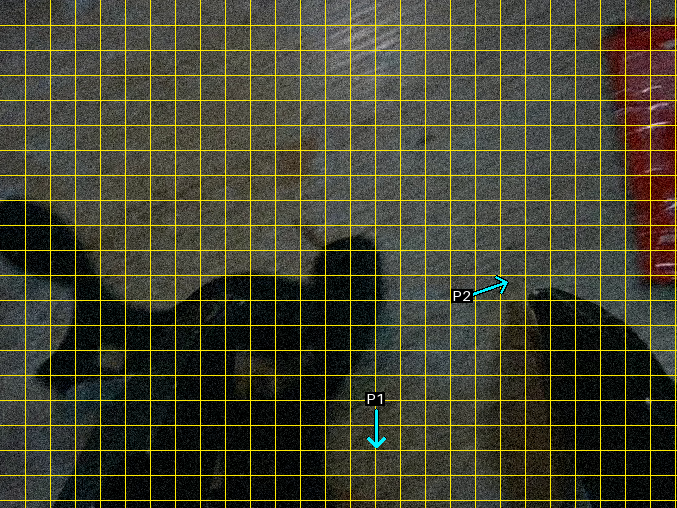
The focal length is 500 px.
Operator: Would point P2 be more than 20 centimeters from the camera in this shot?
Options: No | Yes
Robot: No
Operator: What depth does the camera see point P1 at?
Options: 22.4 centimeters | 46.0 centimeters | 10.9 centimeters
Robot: 10.9 centimeters
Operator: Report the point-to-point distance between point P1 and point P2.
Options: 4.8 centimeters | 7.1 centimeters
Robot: 4.8 centimeters
